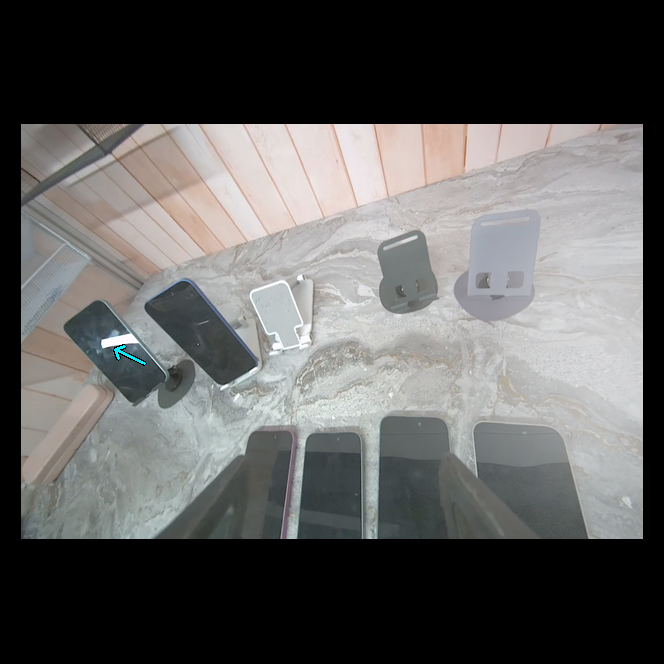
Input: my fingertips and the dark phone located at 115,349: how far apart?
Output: 434 mm.
